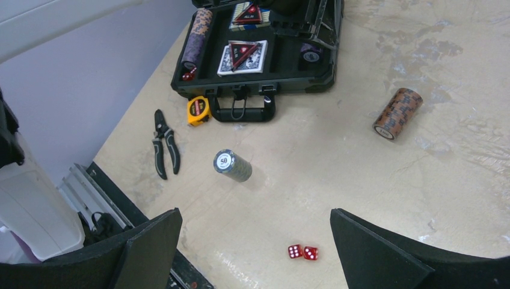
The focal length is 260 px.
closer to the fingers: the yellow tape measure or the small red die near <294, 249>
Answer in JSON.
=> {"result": "small red die"}
